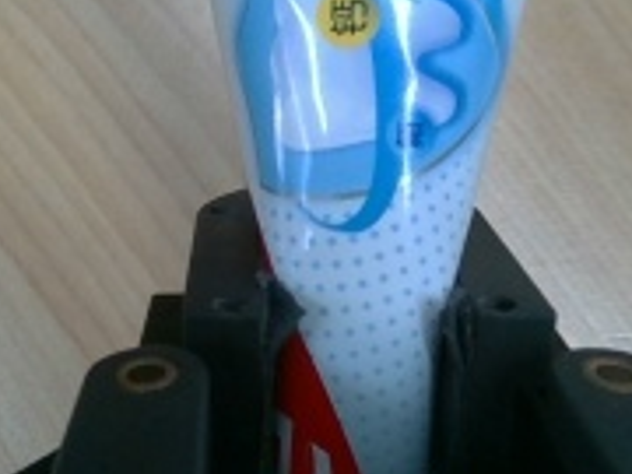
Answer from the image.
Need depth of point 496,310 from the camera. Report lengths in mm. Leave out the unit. 74
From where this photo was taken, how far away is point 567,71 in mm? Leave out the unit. 181
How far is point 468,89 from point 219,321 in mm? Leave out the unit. 31
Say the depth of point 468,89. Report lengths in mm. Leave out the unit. 68
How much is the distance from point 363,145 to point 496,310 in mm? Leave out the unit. 20
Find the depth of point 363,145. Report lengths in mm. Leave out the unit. 69
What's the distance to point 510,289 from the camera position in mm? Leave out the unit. 78
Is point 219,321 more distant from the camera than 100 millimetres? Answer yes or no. No.
